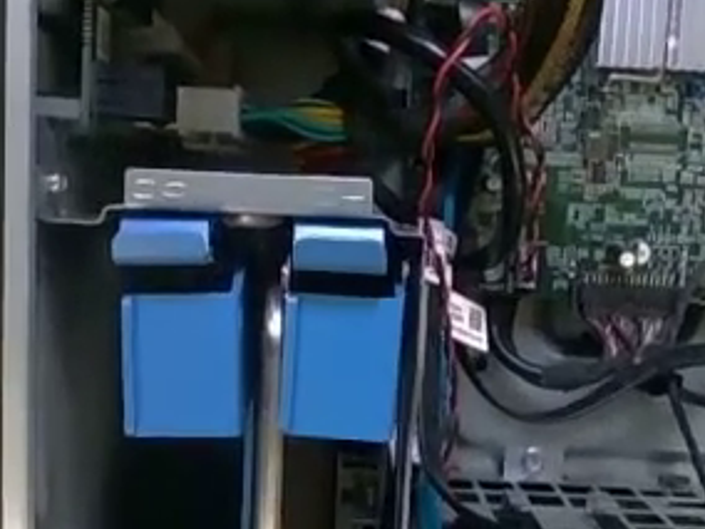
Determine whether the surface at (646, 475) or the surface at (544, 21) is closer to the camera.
In the depth comparison of the surface at (646, 475) and the surface at (544, 21), the closer one is the surface at (544, 21).
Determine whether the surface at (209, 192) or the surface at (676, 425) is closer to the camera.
In the depth comparison of the surface at (209, 192) and the surface at (676, 425), the closer one is the surface at (209, 192).
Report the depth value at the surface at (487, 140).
The camera sees the surface at (487, 140) at a depth of 26.2 cm.
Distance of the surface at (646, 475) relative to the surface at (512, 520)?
The actual distance between the surface at (512, 520) and the surface at (646, 475) is close to 7.5 cm.
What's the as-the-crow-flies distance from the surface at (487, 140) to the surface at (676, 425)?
The surface at (676, 425) lies at a distance from the surface at (487, 140) of about 13.2 cm.
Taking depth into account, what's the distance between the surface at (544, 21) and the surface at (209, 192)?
The real-world distance between the surface at (544, 21) and the surface at (209, 192) is approximately 11.2 cm.
